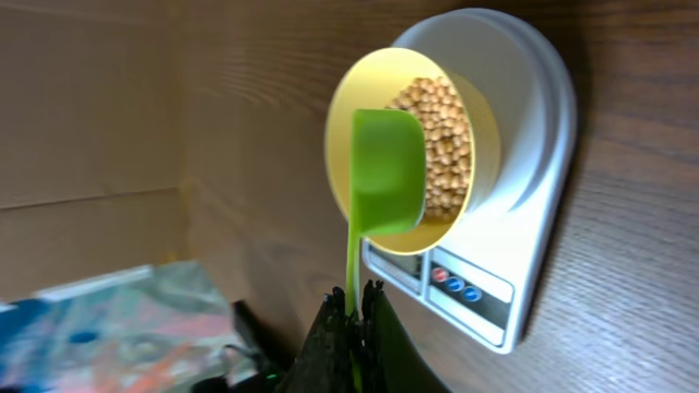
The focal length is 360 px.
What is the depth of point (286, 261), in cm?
51.0
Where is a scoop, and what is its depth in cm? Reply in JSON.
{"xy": [387, 173], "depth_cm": 10.7}
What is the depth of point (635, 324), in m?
0.192
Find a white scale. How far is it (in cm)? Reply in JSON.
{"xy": [470, 278], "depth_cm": 24.7}
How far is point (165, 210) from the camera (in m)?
0.896
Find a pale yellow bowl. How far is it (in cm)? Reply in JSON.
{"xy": [382, 74], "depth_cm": 22.2}
